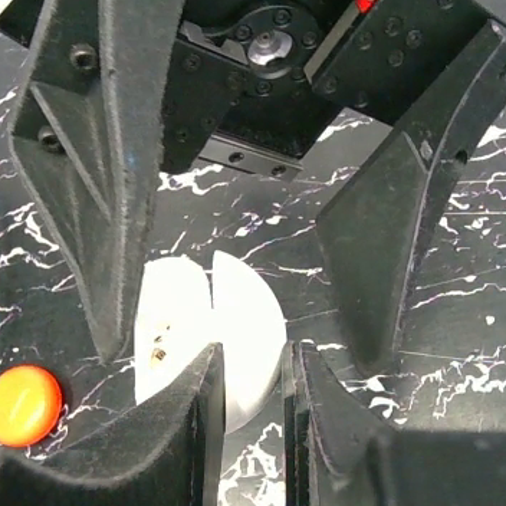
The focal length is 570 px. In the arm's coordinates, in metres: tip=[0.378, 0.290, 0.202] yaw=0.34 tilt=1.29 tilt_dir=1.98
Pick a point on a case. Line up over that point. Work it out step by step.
Case: at (187, 342)
Going straight down, the gripper lands at: (256, 352)
Offset right in the picture ≈ -0.018 m
Offset up in the picture ≈ 0.003 m
Picture right, in the arm's axes = (cos(yaw), sin(yaw)) = (cos(0.34), sin(0.34)) = (0.943, 0.333)
Picture up, in the arm's axes = (-sin(yaw), cos(yaw)) = (-0.333, 0.943)
Move = offset right × picture right + offset up × picture up = -0.018 × (0.943, 0.333) + 0.003 × (-0.333, 0.943) = (-0.018, -0.003) m
New position = tip + move = (0.378, 0.290) + (-0.018, -0.003) = (0.360, 0.287) m
Length of the move = √((-0.018)² + (-0.003)²) = 0.018 m
Lined up before the move (within 0.02 m)? 0.018 < 0.02, so yes
